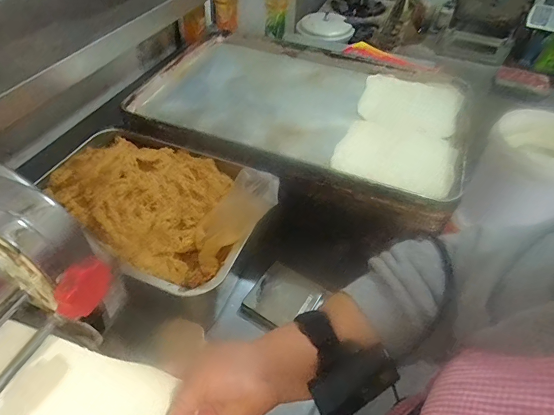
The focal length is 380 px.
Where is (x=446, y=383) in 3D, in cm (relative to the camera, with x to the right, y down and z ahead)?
(12.1, 12.6, 27.9)

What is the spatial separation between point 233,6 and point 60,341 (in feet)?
3.507

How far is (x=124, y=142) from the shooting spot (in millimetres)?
643

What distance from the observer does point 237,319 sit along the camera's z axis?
0.605 m

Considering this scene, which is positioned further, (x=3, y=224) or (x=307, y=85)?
(x=307, y=85)

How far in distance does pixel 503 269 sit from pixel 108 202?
0.475 m

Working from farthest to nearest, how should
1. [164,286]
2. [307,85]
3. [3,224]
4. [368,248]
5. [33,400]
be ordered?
[307,85] > [368,248] > [164,286] > [33,400] > [3,224]

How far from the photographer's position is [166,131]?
0.660m

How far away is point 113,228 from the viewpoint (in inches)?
20.07

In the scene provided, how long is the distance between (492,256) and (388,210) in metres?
0.306

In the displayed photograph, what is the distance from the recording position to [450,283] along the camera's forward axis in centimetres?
32.0

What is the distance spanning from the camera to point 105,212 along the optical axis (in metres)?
0.522

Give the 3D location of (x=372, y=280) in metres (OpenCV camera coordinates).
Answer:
(0.088, 0.067, 0.357)

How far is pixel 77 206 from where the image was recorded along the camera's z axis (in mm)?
563

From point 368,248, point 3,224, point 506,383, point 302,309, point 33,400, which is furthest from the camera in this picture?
point 368,248

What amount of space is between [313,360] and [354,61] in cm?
72.4

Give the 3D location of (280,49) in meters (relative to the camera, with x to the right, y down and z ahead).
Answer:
(0.008, -0.369, 0.893)

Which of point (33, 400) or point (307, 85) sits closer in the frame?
point (33, 400)

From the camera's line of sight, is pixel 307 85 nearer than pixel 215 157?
No

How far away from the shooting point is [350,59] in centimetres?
87.9

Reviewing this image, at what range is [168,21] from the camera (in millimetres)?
1003

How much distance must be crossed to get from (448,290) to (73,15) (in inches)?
33.46

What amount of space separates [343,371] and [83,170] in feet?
1.590
